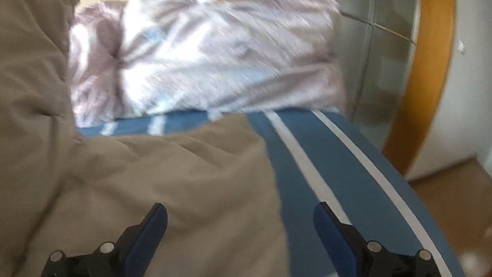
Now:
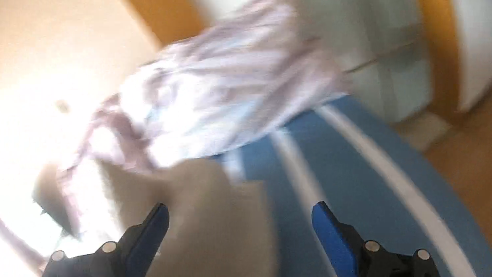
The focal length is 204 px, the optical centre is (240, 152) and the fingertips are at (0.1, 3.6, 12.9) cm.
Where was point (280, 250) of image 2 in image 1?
[288, 239]
